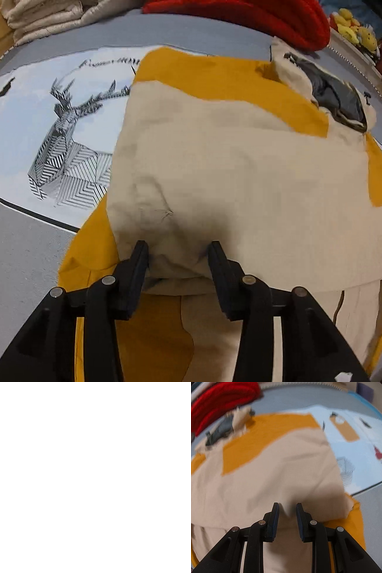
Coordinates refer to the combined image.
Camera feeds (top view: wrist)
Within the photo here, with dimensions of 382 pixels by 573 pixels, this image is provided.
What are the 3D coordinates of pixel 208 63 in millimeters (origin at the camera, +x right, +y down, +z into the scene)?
(25, -155, 179)

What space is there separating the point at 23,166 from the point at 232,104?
9.79 inches

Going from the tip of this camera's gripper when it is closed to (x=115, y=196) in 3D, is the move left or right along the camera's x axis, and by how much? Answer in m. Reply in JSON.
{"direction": "left", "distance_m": 0.044}

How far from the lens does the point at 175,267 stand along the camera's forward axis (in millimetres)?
113

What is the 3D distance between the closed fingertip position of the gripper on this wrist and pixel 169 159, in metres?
0.064

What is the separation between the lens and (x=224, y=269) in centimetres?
8.4

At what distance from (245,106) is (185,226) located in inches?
5.18

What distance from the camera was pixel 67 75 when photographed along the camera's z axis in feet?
0.665

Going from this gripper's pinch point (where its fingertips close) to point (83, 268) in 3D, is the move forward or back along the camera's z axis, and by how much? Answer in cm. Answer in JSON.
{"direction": "back", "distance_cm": 2.1}

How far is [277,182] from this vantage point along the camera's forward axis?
0.447 ft

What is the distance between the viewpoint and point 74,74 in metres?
0.205

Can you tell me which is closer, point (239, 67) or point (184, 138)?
point (184, 138)

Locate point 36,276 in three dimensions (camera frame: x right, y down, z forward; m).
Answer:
(-0.148, 0.082, 0.111)

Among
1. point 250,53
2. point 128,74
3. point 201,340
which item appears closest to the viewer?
point 201,340

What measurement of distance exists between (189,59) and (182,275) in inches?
8.61

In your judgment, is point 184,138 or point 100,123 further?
point 100,123

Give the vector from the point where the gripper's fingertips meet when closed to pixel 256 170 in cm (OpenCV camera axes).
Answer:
(6.3, -5.7, 0.8)

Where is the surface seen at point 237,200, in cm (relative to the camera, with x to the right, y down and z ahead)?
(3.3, 0.6, 12.4)

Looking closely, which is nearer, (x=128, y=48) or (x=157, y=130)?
(x=157, y=130)

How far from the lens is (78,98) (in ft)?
0.608

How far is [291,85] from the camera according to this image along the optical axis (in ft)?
0.624

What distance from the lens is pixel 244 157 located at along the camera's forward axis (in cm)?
13.8

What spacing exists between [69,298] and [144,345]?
79mm

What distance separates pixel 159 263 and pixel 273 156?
125 mm

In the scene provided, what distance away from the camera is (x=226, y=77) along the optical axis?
0.576 ft

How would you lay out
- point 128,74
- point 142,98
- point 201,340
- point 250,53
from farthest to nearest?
point 250,53 > point 128,74 > point 142,98 > point 201,340

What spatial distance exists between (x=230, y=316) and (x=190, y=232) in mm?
60
